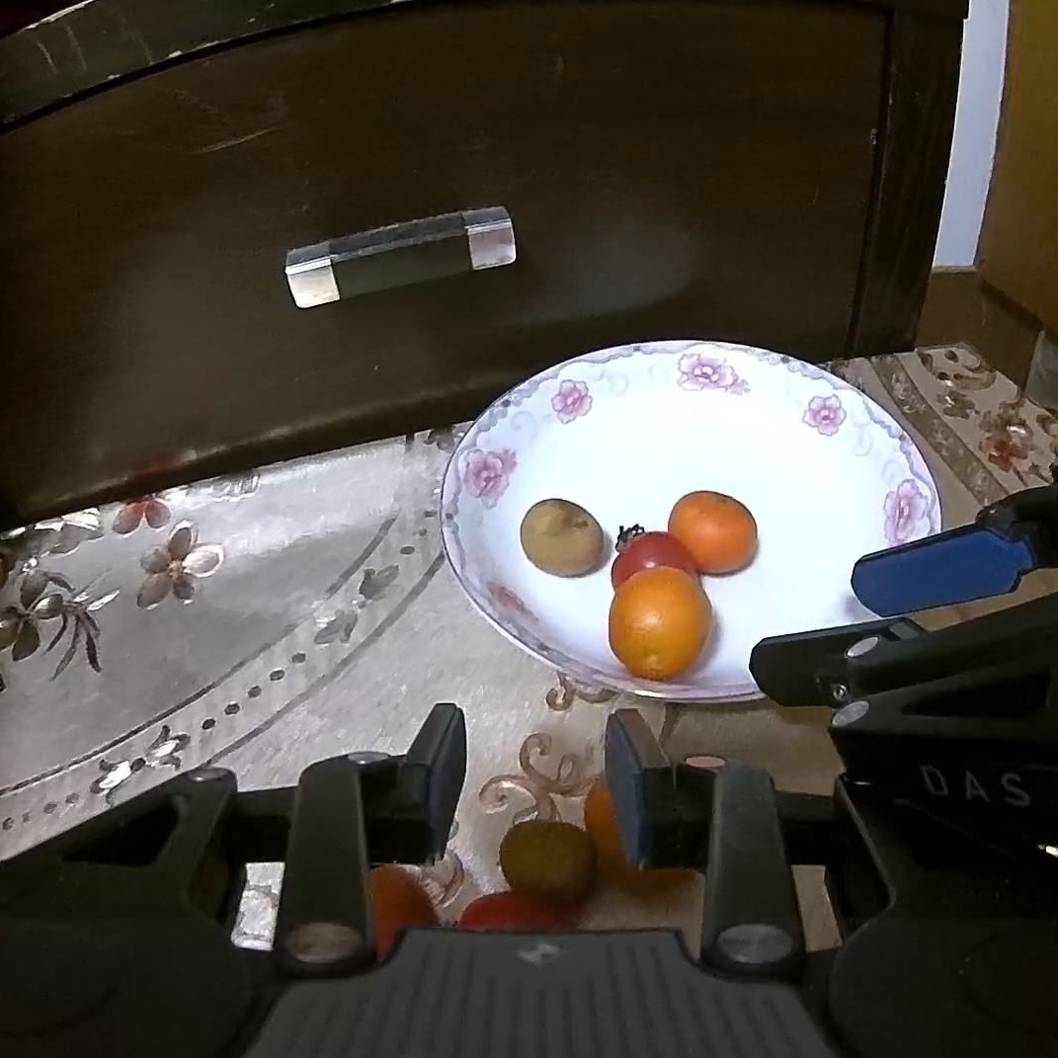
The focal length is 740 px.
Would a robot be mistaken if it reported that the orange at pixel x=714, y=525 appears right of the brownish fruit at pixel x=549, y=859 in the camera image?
no

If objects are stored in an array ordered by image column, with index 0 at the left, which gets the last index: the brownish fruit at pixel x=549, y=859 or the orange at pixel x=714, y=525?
the orange

